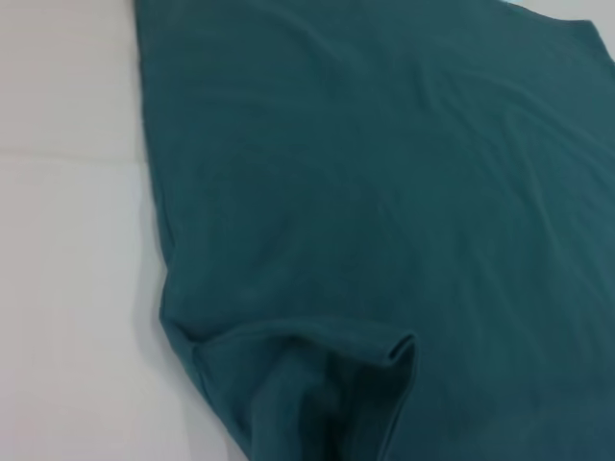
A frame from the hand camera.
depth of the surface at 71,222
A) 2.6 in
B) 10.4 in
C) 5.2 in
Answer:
B
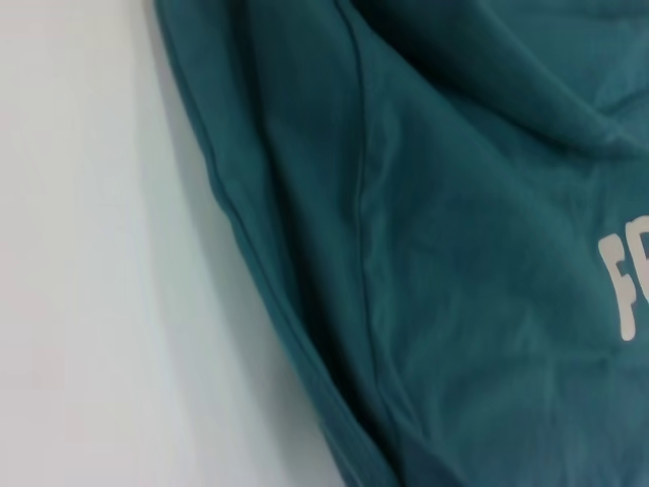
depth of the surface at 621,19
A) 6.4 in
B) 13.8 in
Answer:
B
